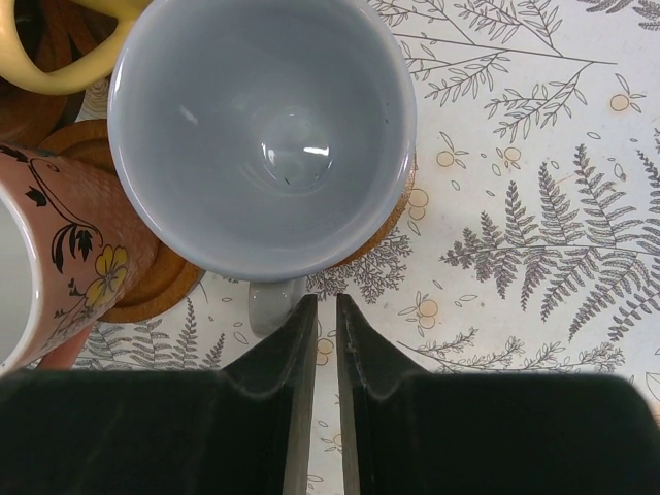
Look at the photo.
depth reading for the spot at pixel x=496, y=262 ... 21.4 cm
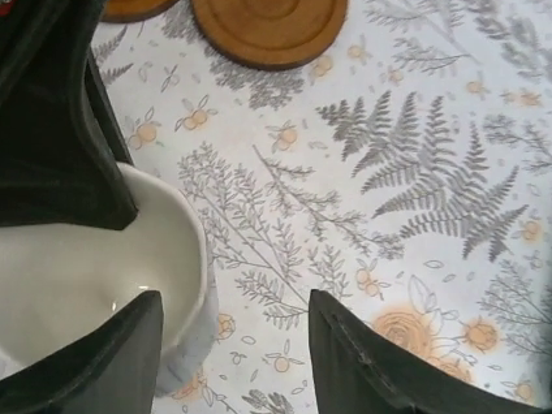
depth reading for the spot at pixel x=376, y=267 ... 33.8 cm
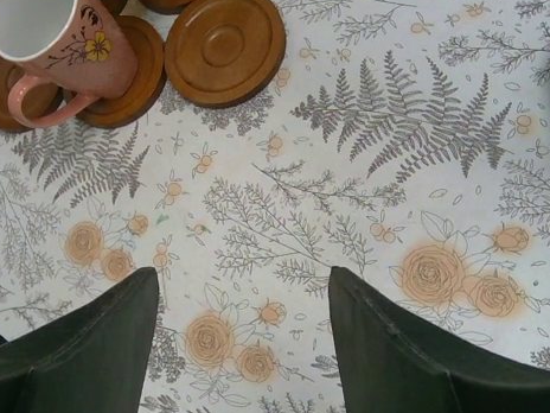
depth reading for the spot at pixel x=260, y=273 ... 35.7 cm
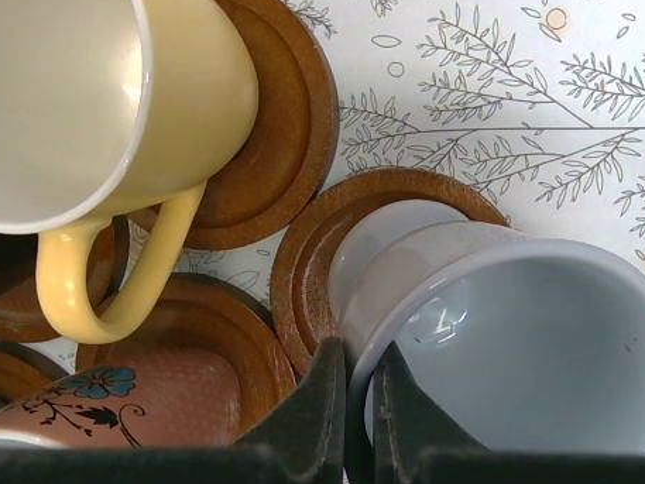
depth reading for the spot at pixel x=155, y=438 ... 17.2 cm
